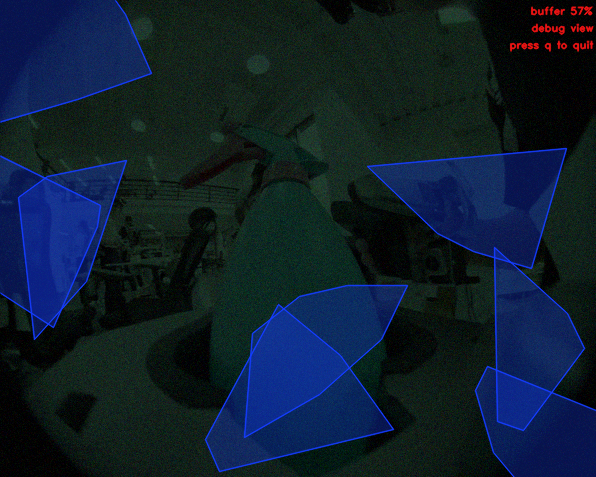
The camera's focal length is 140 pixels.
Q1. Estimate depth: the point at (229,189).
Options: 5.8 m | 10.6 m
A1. 5.8 m

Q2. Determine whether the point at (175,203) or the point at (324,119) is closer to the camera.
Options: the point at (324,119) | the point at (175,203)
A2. the point at (324,119)

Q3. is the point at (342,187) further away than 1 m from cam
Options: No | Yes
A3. Yes

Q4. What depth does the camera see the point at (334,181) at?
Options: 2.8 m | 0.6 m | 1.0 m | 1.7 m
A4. 2.8 m

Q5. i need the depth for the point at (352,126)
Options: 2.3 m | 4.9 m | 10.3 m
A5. 2.3 m

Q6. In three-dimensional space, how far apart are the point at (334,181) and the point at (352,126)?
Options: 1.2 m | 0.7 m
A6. 1.2 m

